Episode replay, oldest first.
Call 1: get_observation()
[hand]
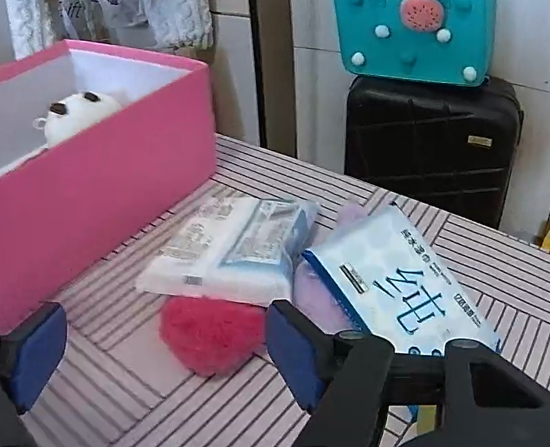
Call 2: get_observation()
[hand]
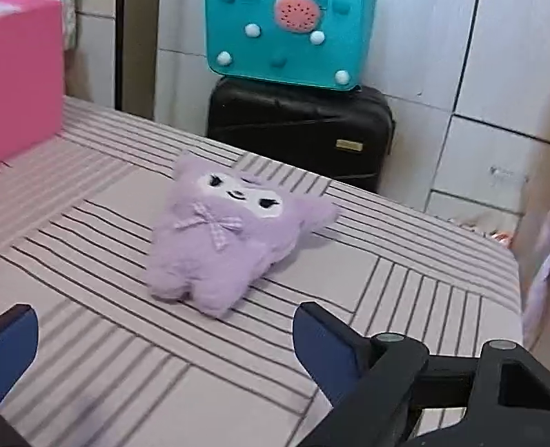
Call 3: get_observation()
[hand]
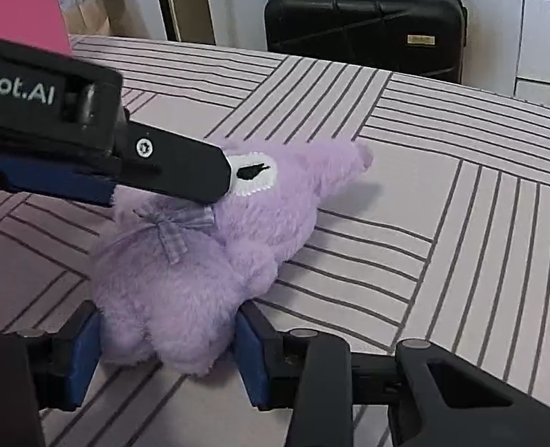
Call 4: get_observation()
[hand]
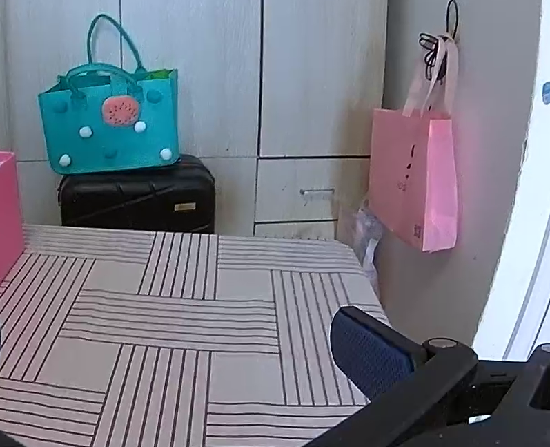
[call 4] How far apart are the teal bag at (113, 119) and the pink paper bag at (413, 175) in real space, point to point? 64 centimeters
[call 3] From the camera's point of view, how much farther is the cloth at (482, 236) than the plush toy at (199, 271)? 5 centimeters
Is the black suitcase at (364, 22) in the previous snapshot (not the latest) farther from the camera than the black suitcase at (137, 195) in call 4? nope
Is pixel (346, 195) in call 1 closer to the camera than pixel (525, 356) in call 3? nope
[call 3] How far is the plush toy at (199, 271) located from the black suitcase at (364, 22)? 76 centimeters
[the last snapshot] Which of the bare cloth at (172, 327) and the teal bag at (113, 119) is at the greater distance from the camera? the teal bag
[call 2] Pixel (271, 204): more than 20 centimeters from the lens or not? yep
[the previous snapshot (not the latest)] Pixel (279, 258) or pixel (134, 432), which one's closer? pixel (134, 432)
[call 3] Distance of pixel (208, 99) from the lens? 29 centimeters
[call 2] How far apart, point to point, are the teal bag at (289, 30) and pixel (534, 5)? 54 centimeters
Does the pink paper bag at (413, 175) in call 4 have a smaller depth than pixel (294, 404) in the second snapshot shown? nope
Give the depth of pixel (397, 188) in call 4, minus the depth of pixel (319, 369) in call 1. 103 centimeters
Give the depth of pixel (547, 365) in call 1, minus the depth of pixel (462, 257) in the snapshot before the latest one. 11 centimeters
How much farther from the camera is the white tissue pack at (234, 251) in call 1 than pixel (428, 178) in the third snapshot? 10 centimeters
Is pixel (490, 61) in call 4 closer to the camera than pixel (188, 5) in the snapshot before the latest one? yep
